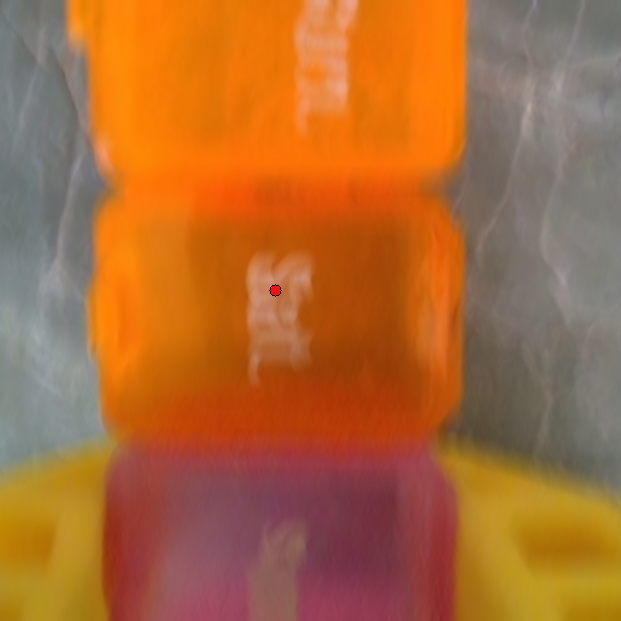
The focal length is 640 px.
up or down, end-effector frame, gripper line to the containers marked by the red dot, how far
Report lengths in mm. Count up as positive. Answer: +37
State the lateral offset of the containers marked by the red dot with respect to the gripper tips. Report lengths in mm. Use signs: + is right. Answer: -2
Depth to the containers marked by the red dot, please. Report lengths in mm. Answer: 68
